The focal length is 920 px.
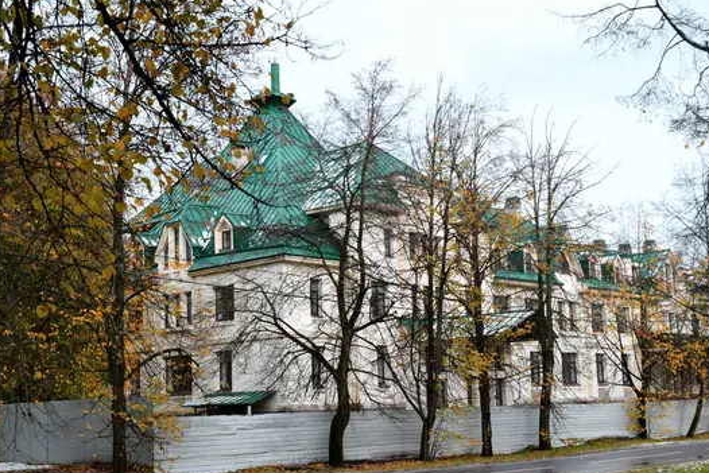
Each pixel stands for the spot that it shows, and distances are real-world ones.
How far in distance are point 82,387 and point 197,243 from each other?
14074 mm

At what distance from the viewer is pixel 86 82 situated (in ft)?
24.1

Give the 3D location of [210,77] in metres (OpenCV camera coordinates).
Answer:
(-1.24, -1.37, 7.96)

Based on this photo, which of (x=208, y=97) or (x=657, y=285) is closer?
(x=208, y=97)

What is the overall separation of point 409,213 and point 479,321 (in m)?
4.54

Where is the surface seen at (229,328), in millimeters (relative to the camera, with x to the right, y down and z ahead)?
(-5590, 4110, 41399)

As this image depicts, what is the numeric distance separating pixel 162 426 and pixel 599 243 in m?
18.5

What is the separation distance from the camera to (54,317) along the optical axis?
890 inches

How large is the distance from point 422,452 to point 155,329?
12.7 metres

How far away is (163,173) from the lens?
780cm

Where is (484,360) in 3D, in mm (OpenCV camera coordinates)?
(4322, 4120, 30665)

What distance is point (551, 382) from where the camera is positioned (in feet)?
115

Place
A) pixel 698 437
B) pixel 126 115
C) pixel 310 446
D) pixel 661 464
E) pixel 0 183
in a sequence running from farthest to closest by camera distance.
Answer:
pixel 698 437, pixel 310 446, pixel 661 464, pixel 0 183, pixel 126 115

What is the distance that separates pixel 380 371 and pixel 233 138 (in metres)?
32.8

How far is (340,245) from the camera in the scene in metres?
29.7

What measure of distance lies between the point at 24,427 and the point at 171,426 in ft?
46.4

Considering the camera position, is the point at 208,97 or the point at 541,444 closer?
the point at 208,97

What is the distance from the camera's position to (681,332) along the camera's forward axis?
48.2 meters

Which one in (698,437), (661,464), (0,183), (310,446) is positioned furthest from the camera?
(698,437)

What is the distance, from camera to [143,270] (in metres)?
19.9

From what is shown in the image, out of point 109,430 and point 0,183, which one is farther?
point 109,430

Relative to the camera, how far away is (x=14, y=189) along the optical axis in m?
15.3

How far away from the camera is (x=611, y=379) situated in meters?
57.1
